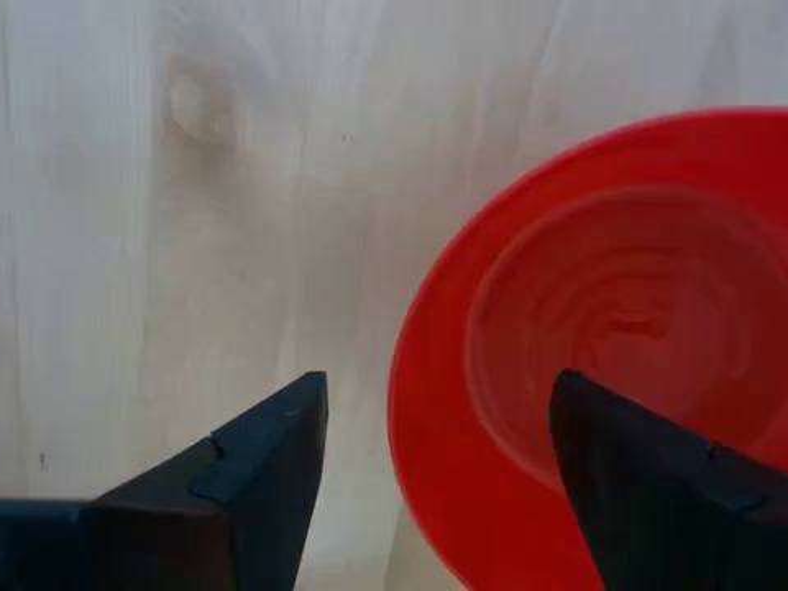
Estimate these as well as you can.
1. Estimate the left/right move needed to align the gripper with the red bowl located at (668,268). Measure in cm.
About 6.8 cm to the right.
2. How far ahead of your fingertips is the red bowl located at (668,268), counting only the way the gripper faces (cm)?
About 3.8 cm, forward only.
